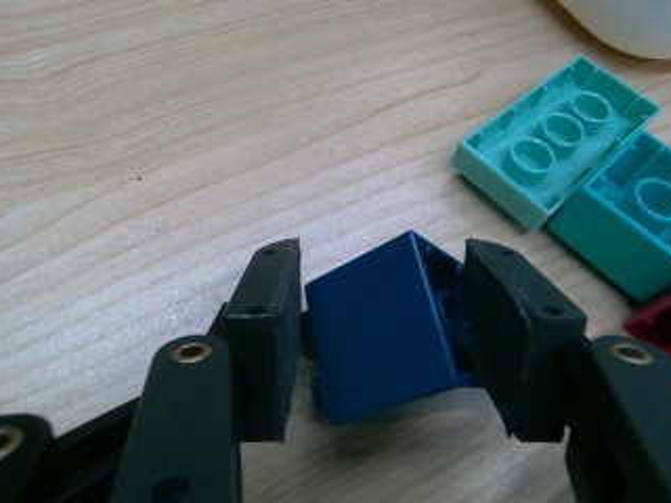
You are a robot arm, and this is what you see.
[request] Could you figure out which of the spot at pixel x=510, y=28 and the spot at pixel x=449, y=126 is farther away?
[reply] the spot at pixel x=510, y=28
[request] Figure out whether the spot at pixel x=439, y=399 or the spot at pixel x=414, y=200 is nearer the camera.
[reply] the spot at pixel x=439, y=399
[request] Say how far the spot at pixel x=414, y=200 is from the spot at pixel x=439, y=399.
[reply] about 7.0 centimetres
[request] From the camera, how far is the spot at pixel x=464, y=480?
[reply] about 9.9 centimetres
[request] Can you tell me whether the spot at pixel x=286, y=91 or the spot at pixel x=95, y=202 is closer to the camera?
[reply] the spot at pixel x=95, y=202
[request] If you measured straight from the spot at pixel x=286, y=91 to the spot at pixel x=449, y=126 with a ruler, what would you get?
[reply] about 5.5 centimetres
